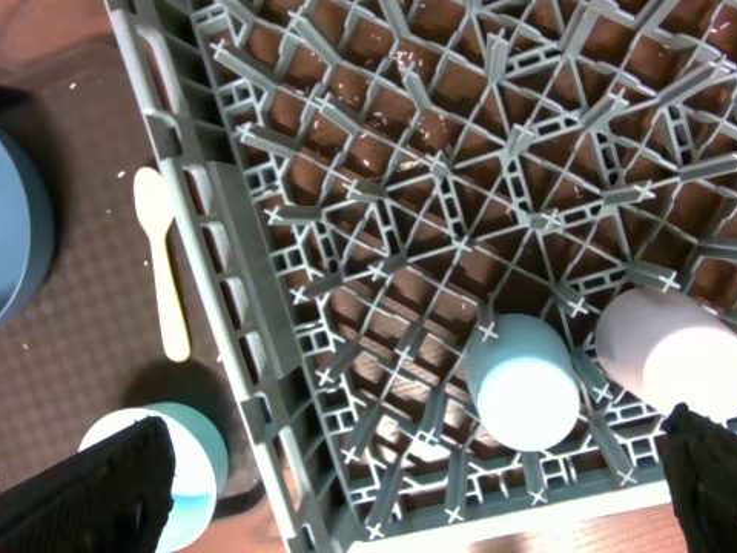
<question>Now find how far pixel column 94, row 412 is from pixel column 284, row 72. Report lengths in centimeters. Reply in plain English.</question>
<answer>The direct distance between pixel column 284, row 72 and pixel column 94, row 412 works out to 34.1 centimetres.</answer>
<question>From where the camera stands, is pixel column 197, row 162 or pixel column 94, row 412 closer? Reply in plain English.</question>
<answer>Of pixel column 197, row 162 and pixel column 94, row 412, the camera is closer to pixel column 197, row 162.</answer>
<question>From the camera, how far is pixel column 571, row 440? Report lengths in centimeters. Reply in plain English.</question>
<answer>From the lens, pixel column 571, row 440 is about 36.9 centimetres away.</answer>
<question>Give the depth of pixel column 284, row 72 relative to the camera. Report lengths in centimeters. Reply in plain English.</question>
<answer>From the lens, pixel column 284, row 72 is about 39.3 centimetres away.</answer>
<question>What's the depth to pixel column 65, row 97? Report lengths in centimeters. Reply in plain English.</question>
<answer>The distance between the lens and pixel column 65, row 97 is 43.9 centimetres.</answer>
